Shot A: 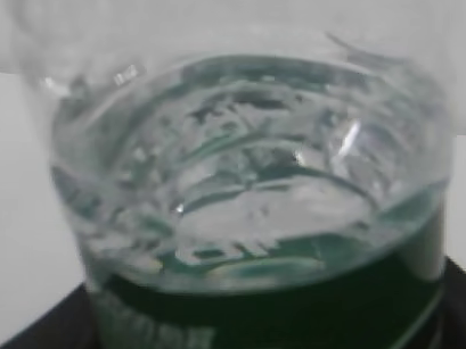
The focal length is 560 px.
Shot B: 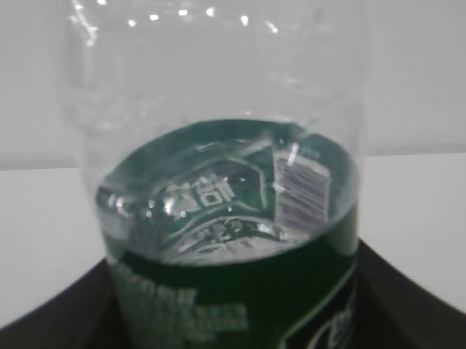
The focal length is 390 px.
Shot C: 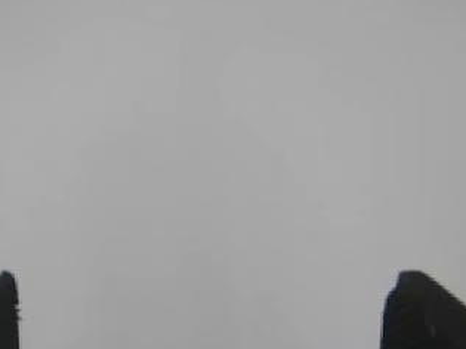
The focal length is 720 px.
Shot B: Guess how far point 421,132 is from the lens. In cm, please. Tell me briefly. About 39.2 centimeters.
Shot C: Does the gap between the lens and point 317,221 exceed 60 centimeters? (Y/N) N
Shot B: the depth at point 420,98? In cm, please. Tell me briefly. It's about 37.1 centimeters away.
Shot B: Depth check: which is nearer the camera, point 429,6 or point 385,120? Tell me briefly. That's point 429,6.
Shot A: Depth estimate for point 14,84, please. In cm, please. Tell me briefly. Around 57.2 centimeters.
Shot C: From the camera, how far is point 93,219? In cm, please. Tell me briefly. 38.2 centimeters or so.
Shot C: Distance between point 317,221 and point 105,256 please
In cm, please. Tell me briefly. I'd say 11.4 centimeters.
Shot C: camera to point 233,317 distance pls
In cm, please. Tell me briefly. That's 35.2 centimeters.
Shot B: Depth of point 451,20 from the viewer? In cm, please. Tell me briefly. I'd estimate 32.8 centimeters.
